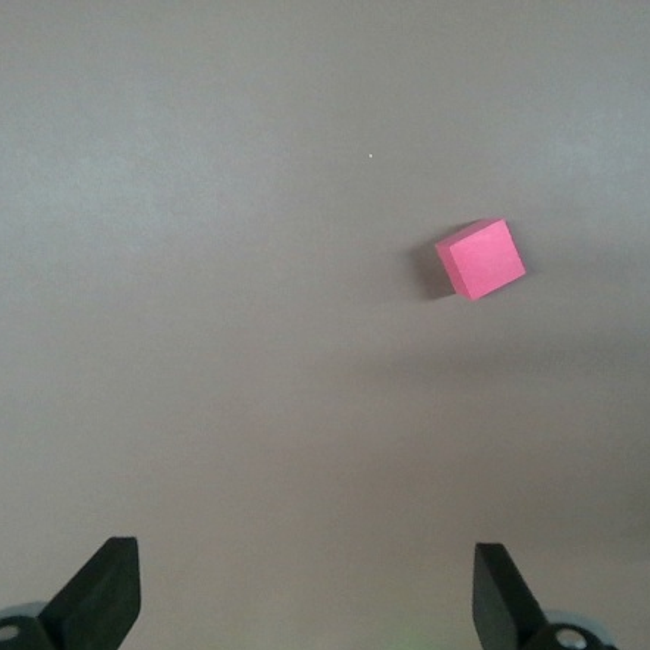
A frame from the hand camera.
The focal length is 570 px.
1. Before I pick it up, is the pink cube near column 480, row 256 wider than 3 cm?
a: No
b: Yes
b
